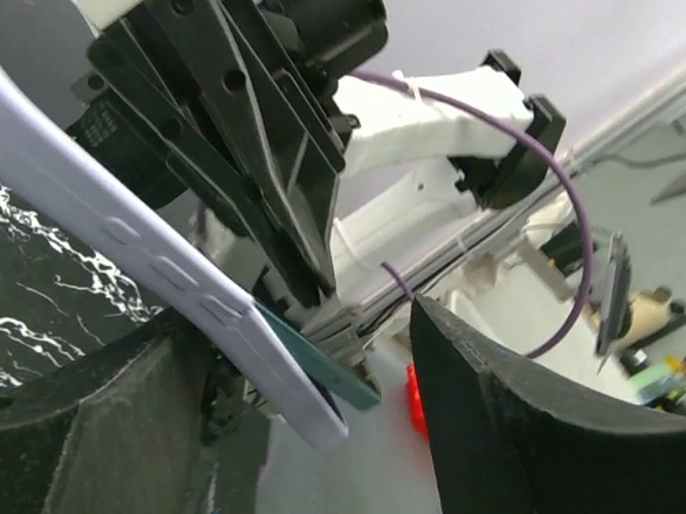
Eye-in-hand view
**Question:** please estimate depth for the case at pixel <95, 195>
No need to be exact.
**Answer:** ~8 centimetres

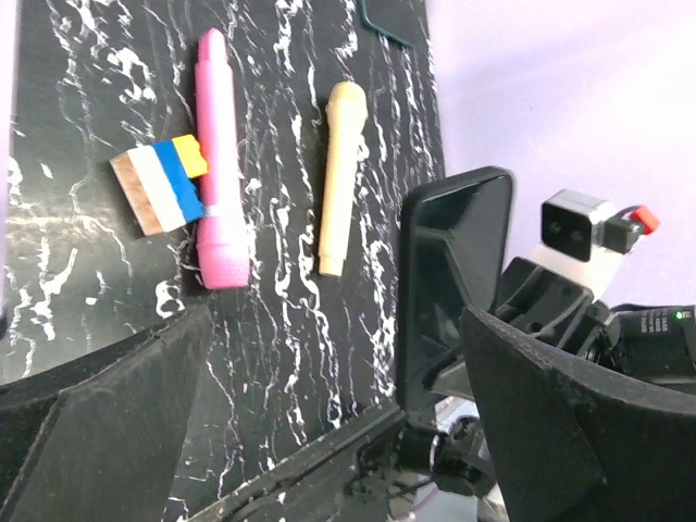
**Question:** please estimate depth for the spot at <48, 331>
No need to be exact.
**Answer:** ~29 centimetres

